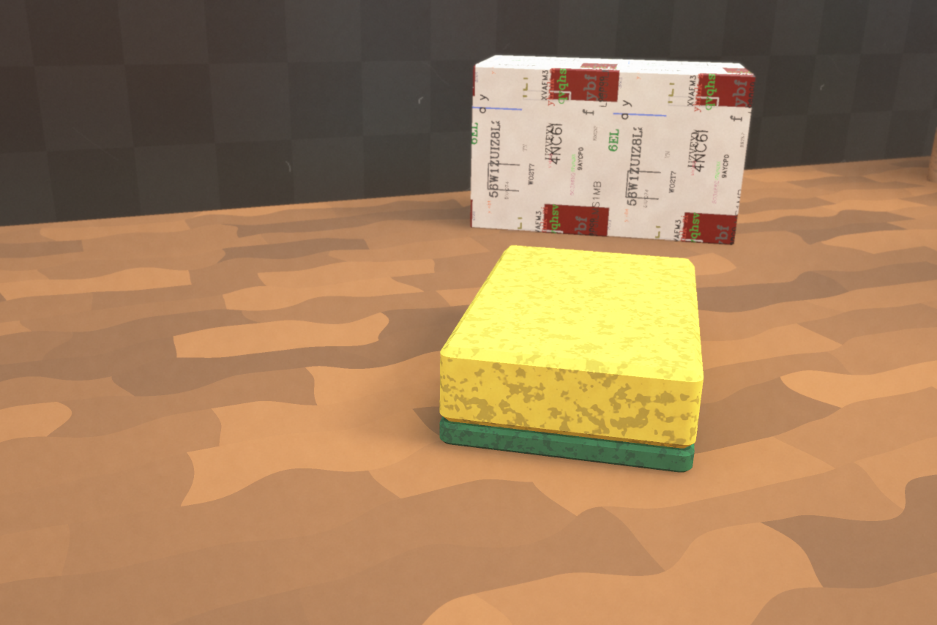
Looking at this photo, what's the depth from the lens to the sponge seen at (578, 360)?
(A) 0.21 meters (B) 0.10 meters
A
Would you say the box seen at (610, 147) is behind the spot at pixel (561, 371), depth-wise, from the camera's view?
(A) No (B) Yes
B
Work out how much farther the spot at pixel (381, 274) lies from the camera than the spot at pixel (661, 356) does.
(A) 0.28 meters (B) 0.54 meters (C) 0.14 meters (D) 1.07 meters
C
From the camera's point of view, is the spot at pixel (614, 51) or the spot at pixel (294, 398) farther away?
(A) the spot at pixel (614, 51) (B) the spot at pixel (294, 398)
A
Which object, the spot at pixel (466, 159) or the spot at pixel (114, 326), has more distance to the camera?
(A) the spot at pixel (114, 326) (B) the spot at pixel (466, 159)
B
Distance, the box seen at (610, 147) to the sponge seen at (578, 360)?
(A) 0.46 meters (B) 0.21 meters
B
